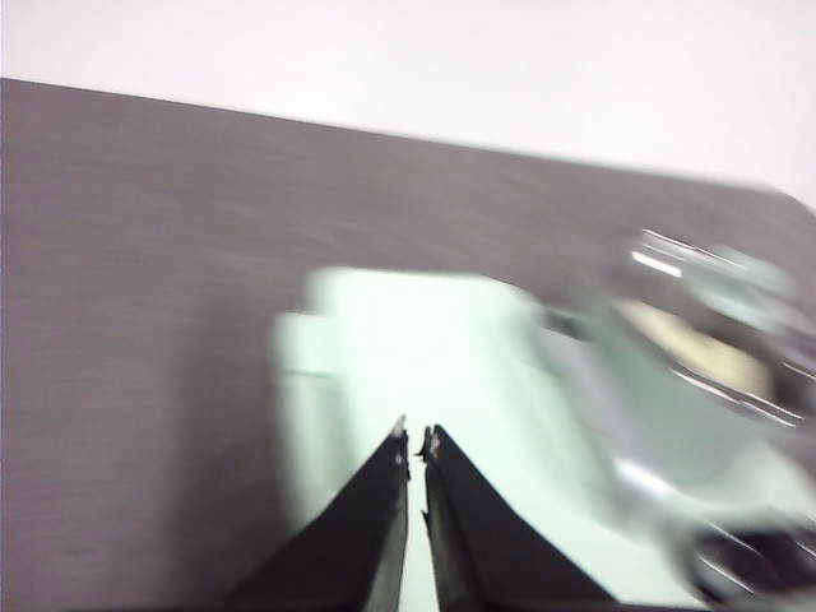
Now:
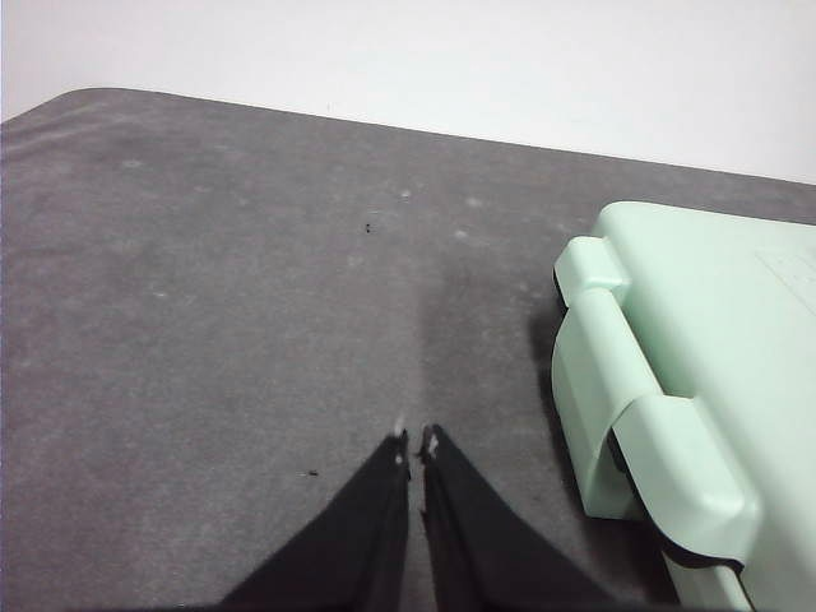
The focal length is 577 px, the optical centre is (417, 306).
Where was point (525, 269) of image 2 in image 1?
[282, 293]
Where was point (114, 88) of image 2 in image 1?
out of view
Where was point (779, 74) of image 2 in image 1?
[526, 67]
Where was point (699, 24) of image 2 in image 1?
[455, 21]
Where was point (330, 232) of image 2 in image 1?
[85, 267]
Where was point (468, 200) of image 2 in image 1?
[236, 207]
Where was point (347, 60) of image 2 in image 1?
[100, 33]
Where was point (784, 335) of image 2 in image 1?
[419, 421]
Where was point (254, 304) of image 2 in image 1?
[3, 373]
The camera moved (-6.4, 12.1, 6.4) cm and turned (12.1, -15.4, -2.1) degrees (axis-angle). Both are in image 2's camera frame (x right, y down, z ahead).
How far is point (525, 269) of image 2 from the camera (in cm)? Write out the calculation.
In image 1: (282, 293)
Lens distortion: small
Corrected for the turn = (282, 293) rotated by (-12.1, 15.4, 2.1) degrees = (437, 414)
Shift in y = 414 - 269 = 145 px
Pixels from centre = 414 - 306 = 108 px
Depth = (focal length × move down - pixels from centre × move ahead) / shift = (577 × 12.1 - 108 × 6.4) / 145 = (6981.7 - 691.2) / 145 = 6290.5 / 145 = 43.4 cm
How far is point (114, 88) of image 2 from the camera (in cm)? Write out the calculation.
In image 1: out of view, so can't triangulate
Depth ≈ 65.7 cm
